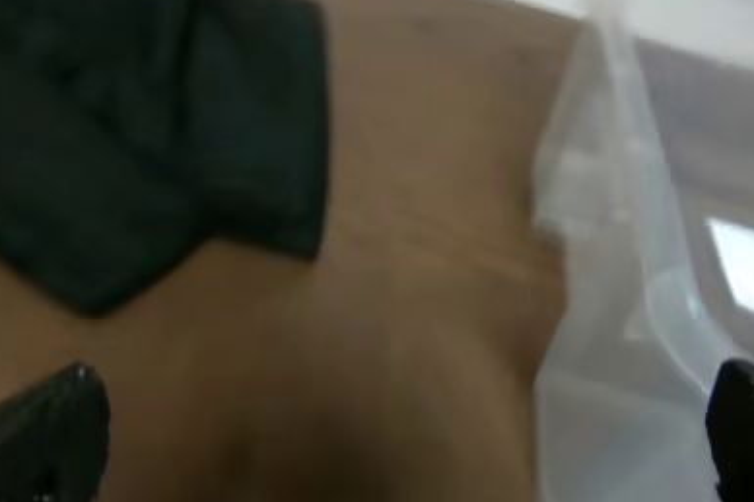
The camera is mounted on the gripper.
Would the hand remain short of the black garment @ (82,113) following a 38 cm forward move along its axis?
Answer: No.
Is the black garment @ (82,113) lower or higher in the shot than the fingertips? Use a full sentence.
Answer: The black garment @ (82,113) is higher in the shot.
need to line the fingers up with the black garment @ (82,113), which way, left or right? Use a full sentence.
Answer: The black garment @ (82,113) is positioned to the gripper's left.
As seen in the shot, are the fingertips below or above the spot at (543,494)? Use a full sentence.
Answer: The fingertips appear above the spot at (543,494) in the shot.
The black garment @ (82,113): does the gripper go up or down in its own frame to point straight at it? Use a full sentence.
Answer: In the gripper's own frame, the vertical direction toward the black garment @ (82,113) is down.
